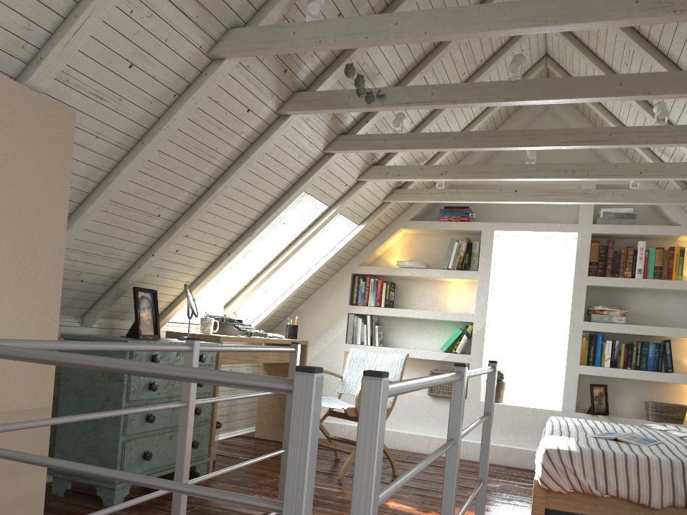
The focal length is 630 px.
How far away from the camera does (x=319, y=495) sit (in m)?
3.25

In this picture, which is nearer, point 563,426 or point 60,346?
point 60,346

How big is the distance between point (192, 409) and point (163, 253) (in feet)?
5.16

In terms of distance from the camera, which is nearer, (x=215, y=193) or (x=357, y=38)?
(x=357, y=38)

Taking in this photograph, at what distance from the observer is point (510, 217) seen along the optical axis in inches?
202

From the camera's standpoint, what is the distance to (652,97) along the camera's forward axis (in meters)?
2.52

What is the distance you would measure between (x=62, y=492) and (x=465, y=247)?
3.37 m

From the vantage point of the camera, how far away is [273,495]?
3.17 meters

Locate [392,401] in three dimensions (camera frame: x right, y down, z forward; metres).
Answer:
(0.31, 0.91, 3.93)

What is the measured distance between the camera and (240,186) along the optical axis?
3.33 metres

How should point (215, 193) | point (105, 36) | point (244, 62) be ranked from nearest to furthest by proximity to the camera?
point (105, 36)
point (244, 62)
point (215, 193)

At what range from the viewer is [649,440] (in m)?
3.11

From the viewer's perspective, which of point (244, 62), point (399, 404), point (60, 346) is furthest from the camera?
point (399, 404)

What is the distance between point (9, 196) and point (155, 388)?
1.30 meters

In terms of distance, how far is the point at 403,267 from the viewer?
515cm

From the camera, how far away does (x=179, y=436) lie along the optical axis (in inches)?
72.1

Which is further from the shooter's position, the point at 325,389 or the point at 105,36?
the point at 325,389

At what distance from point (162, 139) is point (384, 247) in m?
2.95

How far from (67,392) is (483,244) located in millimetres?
3233

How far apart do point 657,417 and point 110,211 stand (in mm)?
3821

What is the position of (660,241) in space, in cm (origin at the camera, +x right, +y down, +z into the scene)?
(233, -11, 473)

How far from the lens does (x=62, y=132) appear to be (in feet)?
7.00

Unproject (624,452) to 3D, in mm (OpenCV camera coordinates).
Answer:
(1278, 883, 2799)
